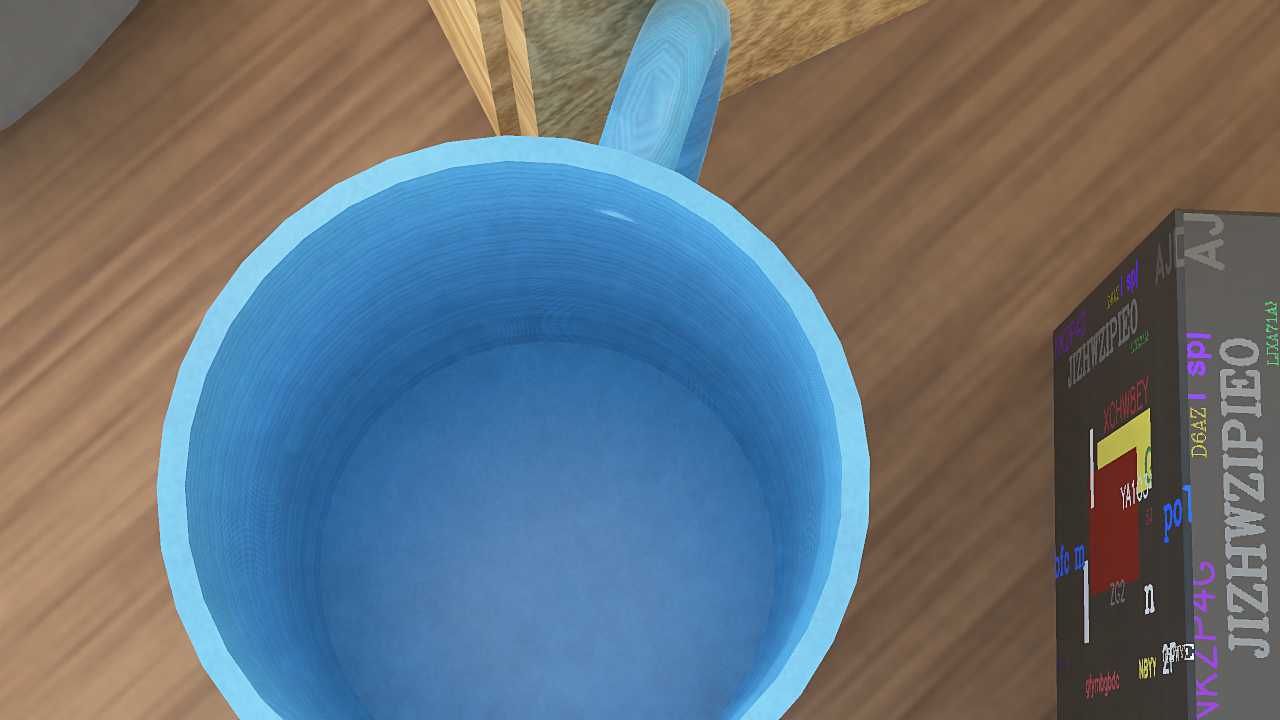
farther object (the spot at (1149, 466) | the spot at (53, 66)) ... The spot at (53, 66)
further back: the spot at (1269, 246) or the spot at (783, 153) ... The spot at (783, 153)
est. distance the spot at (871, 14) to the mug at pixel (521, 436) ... 9.0 centimetres
